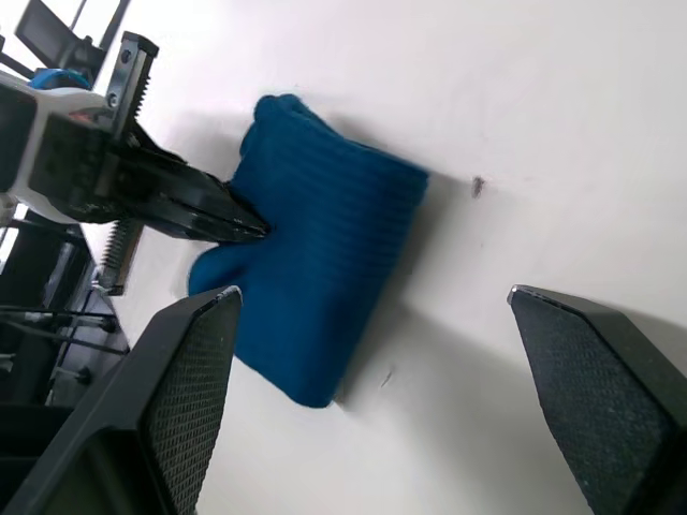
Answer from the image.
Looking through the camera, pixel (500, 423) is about 0.099m away.
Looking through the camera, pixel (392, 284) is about 0.135m away.
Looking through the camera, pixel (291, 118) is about 0.158m away.
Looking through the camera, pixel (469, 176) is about 0.127m away.
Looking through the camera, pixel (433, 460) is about 0.112m away.
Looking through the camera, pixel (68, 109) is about 0.179m away.
